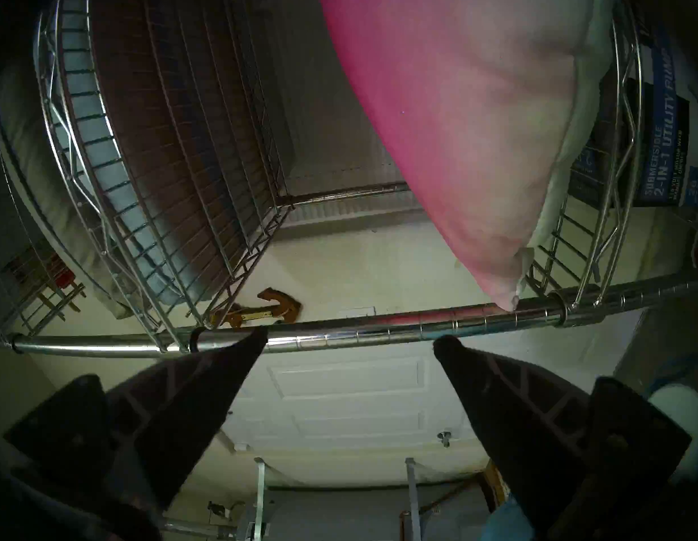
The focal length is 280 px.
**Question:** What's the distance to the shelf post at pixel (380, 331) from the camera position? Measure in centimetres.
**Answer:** The camera is 22.2 cm from the shelf post at pixel (380, 331).

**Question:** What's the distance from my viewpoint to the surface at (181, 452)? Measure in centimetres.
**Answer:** Close to 6.4 cm.

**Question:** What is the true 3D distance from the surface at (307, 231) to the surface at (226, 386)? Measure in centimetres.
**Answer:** It's about 66.4 cm.

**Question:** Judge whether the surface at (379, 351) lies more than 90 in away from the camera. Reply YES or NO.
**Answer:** NO.

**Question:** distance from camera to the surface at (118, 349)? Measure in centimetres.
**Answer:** About 25.0 cm from the camera.

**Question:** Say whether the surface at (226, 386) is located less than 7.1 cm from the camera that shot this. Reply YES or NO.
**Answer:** NO.

